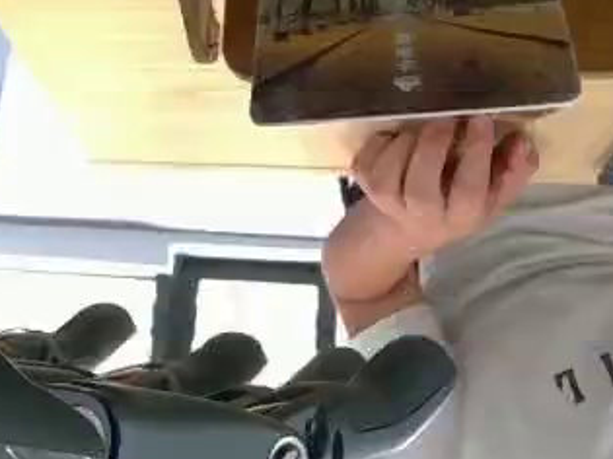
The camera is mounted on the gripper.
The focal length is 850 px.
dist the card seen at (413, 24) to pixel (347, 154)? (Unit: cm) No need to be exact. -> Estimated: 47 cm.
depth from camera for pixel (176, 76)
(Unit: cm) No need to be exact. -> 50 cm or so.
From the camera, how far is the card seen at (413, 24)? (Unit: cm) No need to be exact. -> The depth is 15 cm.
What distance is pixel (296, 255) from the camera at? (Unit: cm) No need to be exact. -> Looks like 390 cm.
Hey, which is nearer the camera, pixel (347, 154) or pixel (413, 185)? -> Pixel (413, 185), it seems.
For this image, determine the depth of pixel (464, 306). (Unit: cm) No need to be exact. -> About 87 cm.
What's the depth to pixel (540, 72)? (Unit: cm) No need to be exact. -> About 14 cm from the camera.
